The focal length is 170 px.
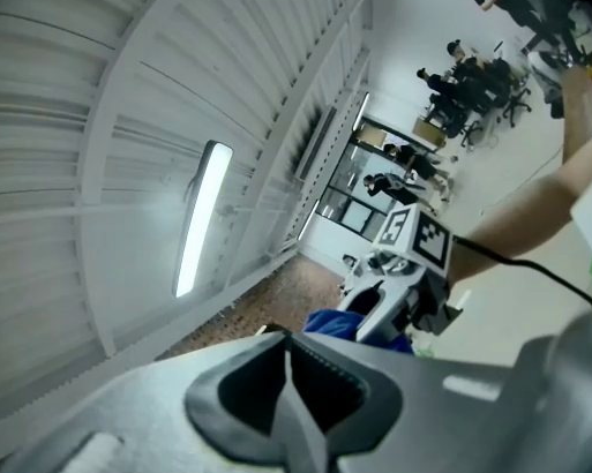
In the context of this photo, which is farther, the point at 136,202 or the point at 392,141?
the point at 392,141

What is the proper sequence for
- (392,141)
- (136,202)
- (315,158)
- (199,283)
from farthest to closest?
(392,141) > (315,158) > (199,283) > (136,202)

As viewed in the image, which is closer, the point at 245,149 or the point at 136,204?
the point at 136,204

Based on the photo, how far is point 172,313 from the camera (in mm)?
1449

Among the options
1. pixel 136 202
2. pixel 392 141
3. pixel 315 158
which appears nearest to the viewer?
pixel 136 202

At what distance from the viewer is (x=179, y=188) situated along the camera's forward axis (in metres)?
1.072

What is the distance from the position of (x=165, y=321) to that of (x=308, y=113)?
302.5 centimetres

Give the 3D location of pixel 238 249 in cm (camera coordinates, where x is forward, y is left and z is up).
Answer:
(206.1, 70.7, -15.9)

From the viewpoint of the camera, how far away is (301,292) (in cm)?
321.3

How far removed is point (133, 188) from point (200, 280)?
1.448 meters

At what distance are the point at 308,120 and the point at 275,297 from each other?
270.5cm

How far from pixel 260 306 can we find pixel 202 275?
91.0 centimetres

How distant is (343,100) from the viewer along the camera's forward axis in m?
2.670

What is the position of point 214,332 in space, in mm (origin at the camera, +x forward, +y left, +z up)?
(1529, 841, -998)

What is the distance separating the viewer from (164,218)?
41.56 inches

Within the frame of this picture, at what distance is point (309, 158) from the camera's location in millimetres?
2436

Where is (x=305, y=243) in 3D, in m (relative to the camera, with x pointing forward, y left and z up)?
(4.446, -0.239, -0.190)

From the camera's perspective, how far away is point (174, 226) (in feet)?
3.869

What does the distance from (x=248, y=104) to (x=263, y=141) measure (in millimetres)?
467

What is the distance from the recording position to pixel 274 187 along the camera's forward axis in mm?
2414

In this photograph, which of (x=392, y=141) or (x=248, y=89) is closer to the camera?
(x=248, y=89)

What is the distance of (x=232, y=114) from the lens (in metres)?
1.140

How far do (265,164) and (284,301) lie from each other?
2.032 metres
